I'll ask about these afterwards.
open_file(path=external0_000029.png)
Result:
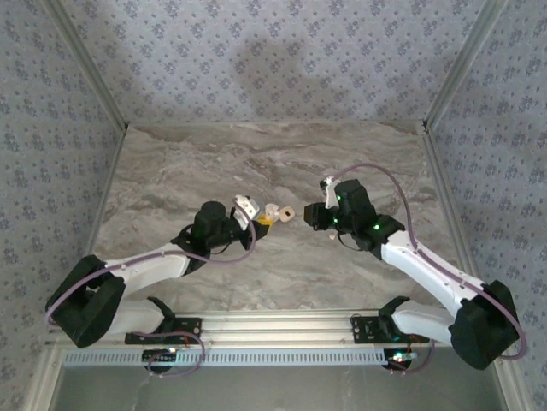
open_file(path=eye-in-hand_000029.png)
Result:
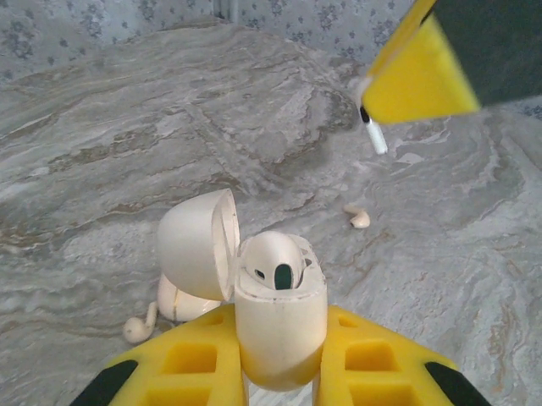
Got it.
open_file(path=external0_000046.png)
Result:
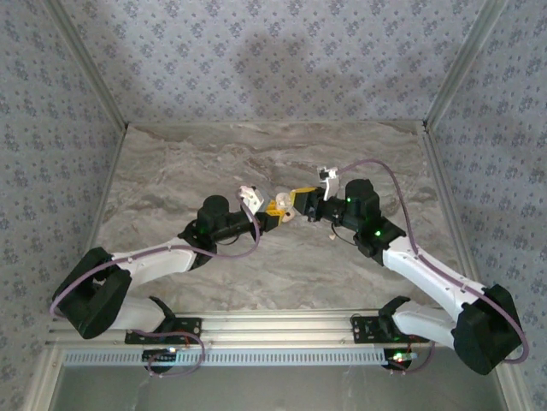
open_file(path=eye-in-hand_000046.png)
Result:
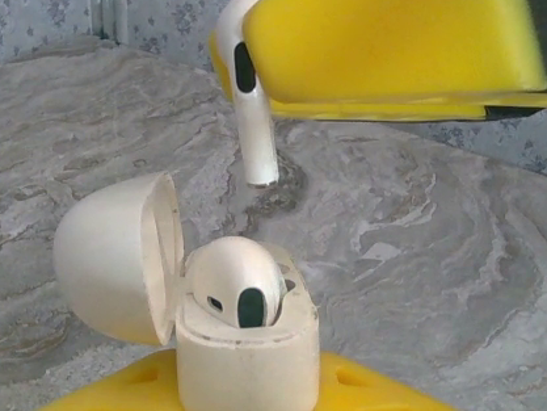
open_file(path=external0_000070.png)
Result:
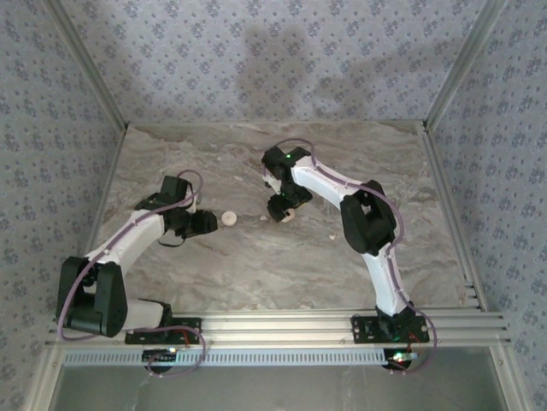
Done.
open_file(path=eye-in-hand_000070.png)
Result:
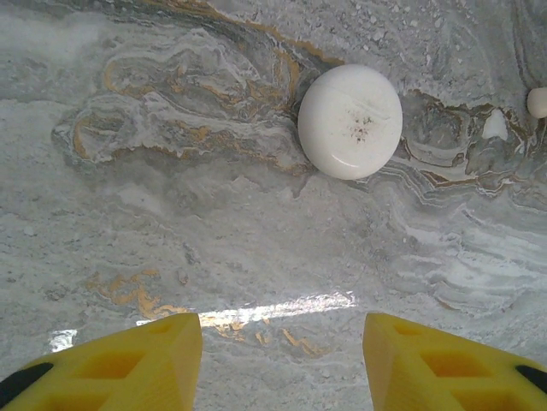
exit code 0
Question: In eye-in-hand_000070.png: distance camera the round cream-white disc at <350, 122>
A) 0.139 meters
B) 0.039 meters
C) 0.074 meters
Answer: A

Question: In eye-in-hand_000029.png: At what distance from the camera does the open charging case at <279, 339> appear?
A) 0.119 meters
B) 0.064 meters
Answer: B

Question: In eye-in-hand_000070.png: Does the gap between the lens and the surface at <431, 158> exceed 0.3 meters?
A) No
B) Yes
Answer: A

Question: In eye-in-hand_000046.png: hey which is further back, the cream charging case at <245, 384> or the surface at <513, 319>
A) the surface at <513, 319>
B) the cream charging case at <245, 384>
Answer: A

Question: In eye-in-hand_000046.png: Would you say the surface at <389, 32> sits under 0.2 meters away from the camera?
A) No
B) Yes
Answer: B

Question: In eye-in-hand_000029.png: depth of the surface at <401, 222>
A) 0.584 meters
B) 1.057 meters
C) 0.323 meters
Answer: C

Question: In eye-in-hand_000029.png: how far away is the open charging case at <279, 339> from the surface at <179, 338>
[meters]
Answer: 0.022 meters

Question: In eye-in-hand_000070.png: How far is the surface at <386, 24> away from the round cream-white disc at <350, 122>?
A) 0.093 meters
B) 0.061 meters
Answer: B

